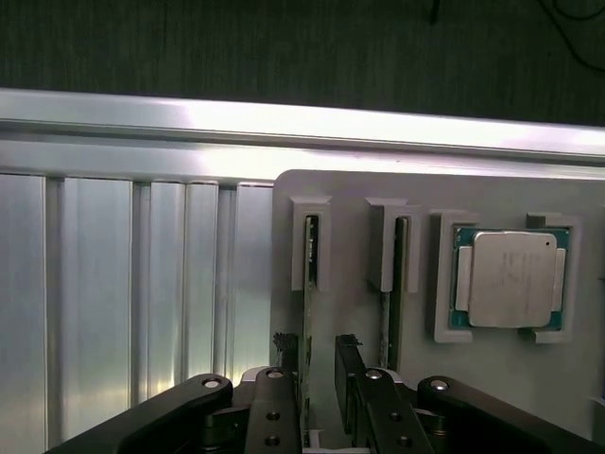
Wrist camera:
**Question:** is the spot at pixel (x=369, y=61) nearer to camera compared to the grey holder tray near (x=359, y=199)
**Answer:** no

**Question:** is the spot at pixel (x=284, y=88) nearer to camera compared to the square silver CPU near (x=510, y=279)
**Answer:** no

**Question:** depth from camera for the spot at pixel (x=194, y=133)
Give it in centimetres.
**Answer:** 17.3

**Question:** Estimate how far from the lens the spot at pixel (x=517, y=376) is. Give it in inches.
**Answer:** 7.1

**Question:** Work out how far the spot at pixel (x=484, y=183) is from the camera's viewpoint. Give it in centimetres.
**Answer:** 17.3

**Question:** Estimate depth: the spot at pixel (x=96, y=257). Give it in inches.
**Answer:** 7.0

